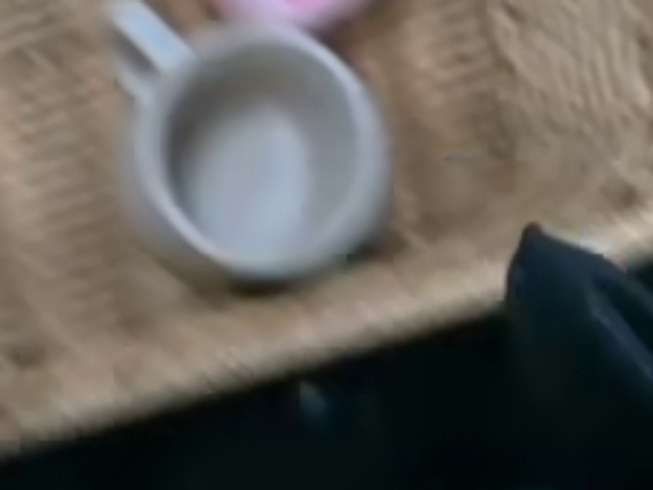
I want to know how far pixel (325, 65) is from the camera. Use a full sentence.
From where the picture was taken, pixel (325, 65) is about 22cm away.
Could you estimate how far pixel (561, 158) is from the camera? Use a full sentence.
Looking through the camera, pixel (561, 158) is about 26cm away.
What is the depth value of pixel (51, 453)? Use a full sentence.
The distance between the camera and pixel (51, 453) comes out to 24cm.
